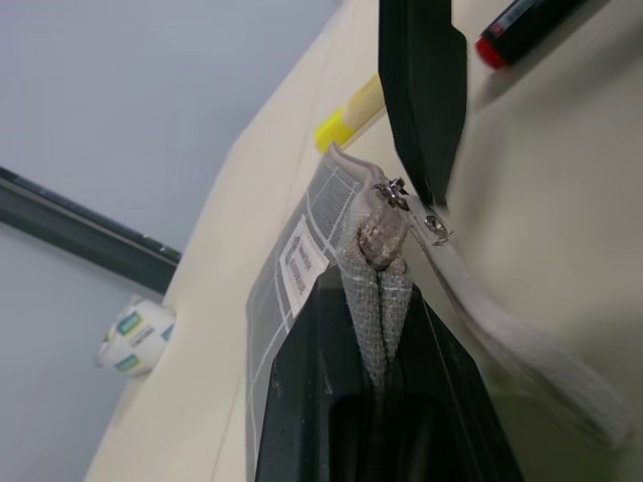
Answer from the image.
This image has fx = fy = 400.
[request] What's the camera depth reading for the grey fabric at [378, 256]?
[reply] The camera is separated from the grey fabric at [378, 256] by 7.0 cm.
[request] What's the depth of the white label at [299, 262] in this frame?
[reply] The white label at [299, 262] is at a depth of 16.2 cm.
[request] How far are the grey fabric at [378, 256] and the white label at [299, 262] from each other?
[reply] The vector from the grey fabric at [378, 256] to the white label at [299, 262] has a length of 9.5 cm.
[request] which is deeper the surface at [456, 301] or the surface at [445, 337]
[reply] Out of the surface at [456, 301] and the surface at [445, 337], the one further from the camera is the surface at [456, 301].
[request] Depth estimate for the surface at [280, 88], please.
[reply] The surface at [280, 88] has a depth from the camera of 67.1 cm.
[request] Quick one: depth of the surface at [574, 323]?
[reply] The range from the camera to the surface at [574, 323] is 9.0 cm.
[request] Which is the far one, the surface at [355, 212] or the surface at [398, 372]?
[reply] Between the surface at [398, 372] and the surface at [355, 212], the one that lies farther from the camera is the surface at [355, 212].
[request] I want to know how far the surface at [45, 214] is from the camera.
[reply] In this image, the depth of the surface at [45, 214] is roughly 80.2 cm.
